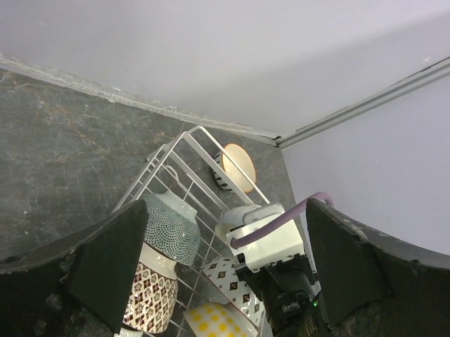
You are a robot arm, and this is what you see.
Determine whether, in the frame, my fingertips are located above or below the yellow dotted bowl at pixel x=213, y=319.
above
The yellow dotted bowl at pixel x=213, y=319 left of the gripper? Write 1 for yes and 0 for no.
1
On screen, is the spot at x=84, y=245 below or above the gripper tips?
below
